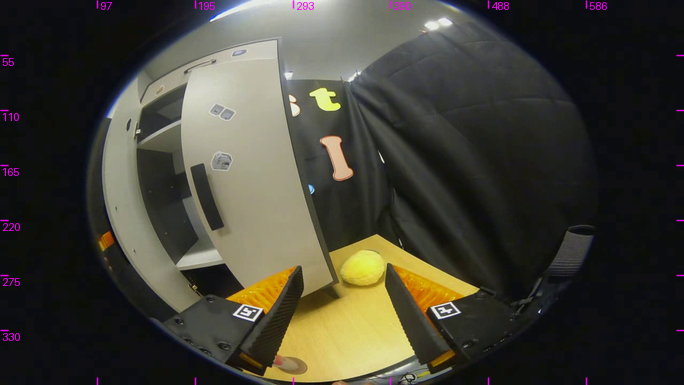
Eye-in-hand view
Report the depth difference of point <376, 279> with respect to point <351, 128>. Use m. -0.438 meters
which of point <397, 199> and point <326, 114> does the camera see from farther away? point <397, 199>
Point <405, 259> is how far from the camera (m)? 0.726 meters
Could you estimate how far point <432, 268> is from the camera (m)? 0.600 meters
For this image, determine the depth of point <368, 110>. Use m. 1.026 meters
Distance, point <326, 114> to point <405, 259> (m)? 1.035 meters
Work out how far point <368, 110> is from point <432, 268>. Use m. 1.126 meters
